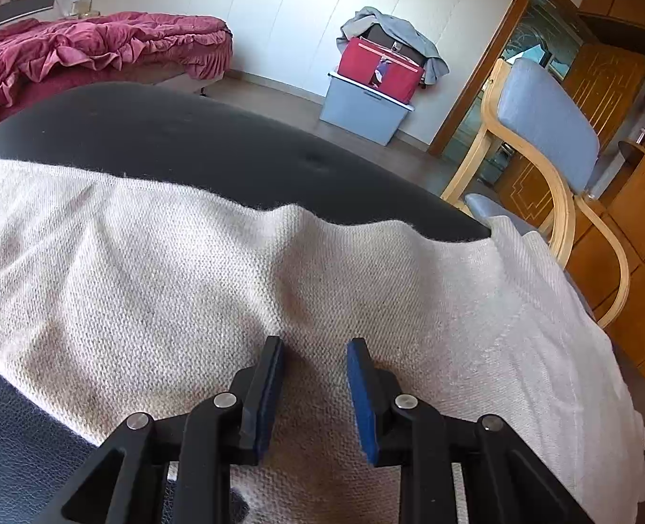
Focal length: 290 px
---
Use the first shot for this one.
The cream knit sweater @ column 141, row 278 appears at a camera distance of 4.4 inches.
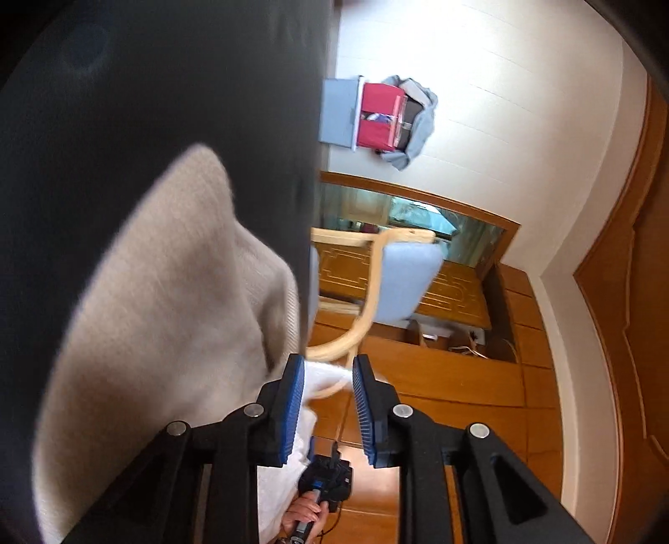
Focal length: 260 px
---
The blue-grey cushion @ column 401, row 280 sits 33.0 inches from the camera.
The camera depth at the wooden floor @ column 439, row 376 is 63.1 inches.
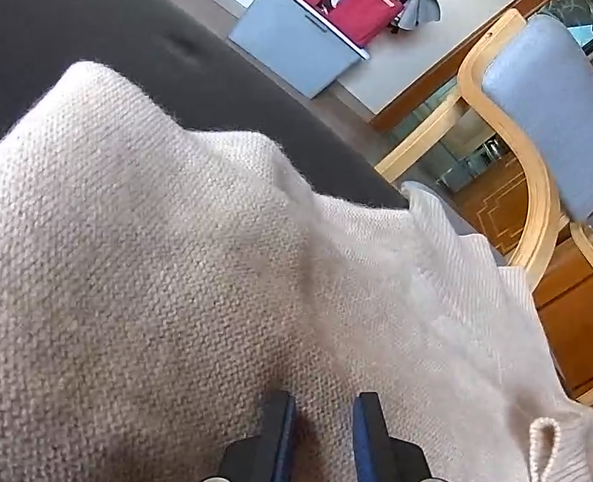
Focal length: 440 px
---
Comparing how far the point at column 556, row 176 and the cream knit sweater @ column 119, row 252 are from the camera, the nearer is the cream knit sweater @ column 119, row 252.
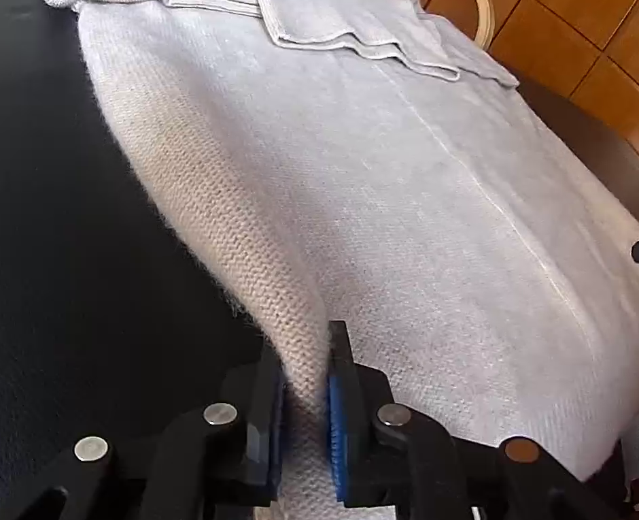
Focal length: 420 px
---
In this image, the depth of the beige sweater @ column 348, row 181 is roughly 7.7 inches.
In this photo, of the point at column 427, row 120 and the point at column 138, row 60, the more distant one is the point at column 427, row 120.
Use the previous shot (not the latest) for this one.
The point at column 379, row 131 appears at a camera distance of 100.5 inches.
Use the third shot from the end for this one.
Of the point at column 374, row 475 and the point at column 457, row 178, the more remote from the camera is the point at column 457, row 178.
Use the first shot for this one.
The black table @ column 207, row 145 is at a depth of 8.2 inches.
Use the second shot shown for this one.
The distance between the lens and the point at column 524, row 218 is 80.4 inches.
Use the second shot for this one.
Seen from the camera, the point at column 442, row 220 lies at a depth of 105.1 inches.
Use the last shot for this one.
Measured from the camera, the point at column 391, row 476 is 2.8 inches away.
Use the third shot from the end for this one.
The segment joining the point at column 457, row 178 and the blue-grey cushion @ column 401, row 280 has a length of 71.9 inches.
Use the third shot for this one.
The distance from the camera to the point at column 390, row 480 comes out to 3.1 inches.
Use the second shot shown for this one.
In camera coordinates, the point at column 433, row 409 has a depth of 56.9 inches.
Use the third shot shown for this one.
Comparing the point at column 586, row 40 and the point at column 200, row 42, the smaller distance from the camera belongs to the point at column 200, row 42.
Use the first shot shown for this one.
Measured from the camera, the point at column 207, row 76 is 48.3 inches away.
